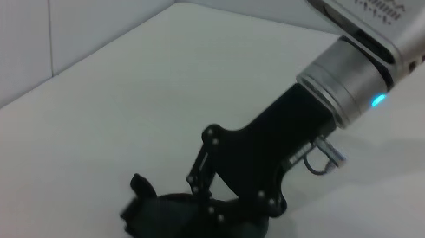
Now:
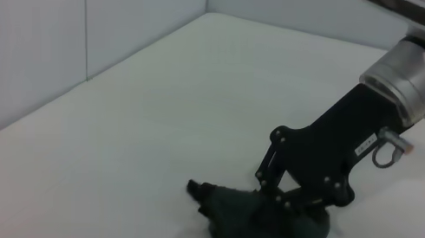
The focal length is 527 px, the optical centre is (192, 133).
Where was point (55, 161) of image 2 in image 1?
[20, 164]
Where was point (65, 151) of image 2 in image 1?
[30, 153]
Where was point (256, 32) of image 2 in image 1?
[226, 22]
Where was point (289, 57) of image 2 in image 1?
[260, 47]
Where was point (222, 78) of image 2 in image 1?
[193, 71]
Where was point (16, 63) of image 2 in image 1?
out of view
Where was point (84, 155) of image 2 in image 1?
[51, 156]
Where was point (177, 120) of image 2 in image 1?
[147, 117]
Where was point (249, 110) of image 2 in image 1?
[221, 104]
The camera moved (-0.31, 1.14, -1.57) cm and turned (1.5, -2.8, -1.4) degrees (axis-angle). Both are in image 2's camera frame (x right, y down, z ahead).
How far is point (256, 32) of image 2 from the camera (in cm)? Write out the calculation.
In image 1: (226, 22)
Lens distortion: small
Without the rotation = (226, 22) rotated by (-1.5, 2.8, 1.4) degrees = (254, 37)
Parallax in y = 37 − 32 = 5 px, too small to triangulate
Depth ≈ 93.6 cm
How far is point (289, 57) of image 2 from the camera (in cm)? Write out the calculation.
In image 1: (260, 47)
Lens distortion: small
Without the rotation = (260, 47) rotated by (-1.5, 2.8, 1.4) degrees = (288, 63)
Parallax in y = 63 − 57 = 6 px, too small to triangulate
Depth ≈ 84.8 cm
